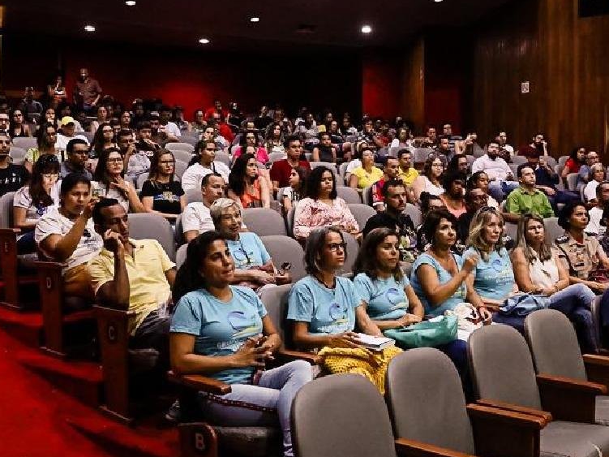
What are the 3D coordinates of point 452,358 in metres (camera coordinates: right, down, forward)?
(0.53, 0.46, 2.43)

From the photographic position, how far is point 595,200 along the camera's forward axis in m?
4.70

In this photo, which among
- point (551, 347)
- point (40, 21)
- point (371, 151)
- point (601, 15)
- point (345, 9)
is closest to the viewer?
point (551, 347)

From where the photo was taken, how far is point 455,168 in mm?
4740

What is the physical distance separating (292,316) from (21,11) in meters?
8.53

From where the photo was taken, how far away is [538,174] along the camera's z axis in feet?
19.2

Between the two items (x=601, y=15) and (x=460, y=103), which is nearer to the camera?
(x=601, y=15)

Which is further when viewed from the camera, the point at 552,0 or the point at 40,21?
the point at 40,21

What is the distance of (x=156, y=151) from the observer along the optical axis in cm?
393

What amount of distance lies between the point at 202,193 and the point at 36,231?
954 millimetres

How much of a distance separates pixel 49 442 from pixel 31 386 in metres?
0.38

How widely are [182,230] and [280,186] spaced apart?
147 centimetres

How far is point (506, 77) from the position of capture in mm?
8384

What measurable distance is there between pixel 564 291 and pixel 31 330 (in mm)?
2190

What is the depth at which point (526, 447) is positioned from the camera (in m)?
1.84

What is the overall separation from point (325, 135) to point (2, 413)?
4997mm

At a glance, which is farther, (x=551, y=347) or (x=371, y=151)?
(x=371, y=151)

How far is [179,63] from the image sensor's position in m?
12.4

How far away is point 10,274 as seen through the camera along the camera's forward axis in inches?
127

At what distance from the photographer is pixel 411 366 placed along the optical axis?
1.84 m

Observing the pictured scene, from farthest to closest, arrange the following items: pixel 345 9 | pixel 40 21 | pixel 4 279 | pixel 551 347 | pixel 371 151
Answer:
pixel 40 21
pixel 345 9
pixel 371 151
pixel 4 279
pixel 551 347

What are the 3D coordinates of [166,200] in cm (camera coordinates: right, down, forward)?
(-73, -15, 379)

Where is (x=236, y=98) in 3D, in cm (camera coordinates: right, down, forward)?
(-123, -237, 1277)
